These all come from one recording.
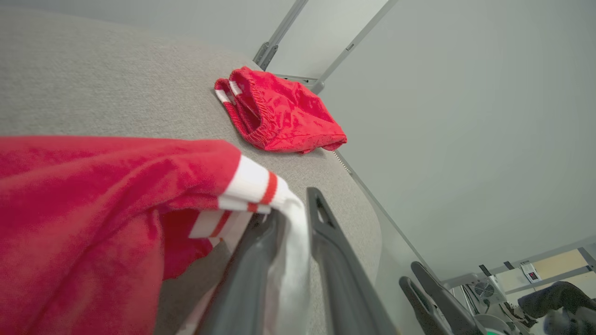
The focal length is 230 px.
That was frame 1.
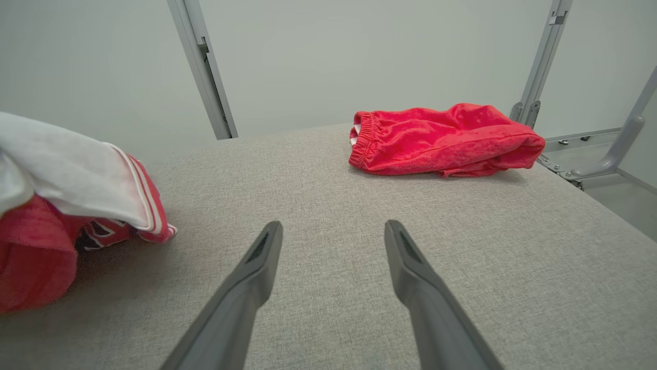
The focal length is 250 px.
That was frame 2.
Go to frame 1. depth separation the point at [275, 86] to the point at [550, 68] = 31.5 cm.
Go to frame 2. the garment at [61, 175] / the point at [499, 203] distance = 33.1 cm.
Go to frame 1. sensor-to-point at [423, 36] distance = 84.6 cm.
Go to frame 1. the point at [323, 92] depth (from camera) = 112.1 cm.
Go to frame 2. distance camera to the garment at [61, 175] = 12.6 cm.
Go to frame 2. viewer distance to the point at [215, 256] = 20.7 cm.
